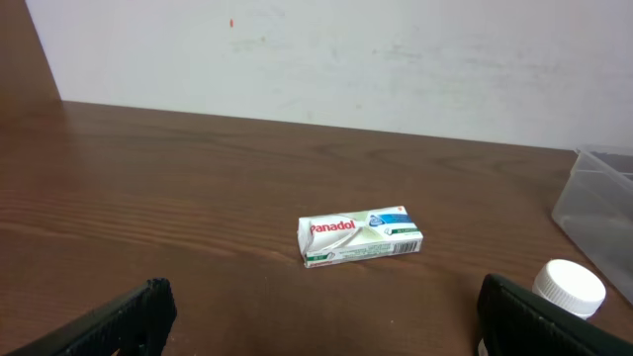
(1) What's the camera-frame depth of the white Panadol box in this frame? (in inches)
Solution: roughly 12.6 inches
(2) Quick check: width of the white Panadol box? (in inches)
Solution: roughly 1.9 inches
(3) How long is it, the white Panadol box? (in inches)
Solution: roughly 4.8 inches
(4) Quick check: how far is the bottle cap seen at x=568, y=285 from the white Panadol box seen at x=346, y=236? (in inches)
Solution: roughly 7.1 inches
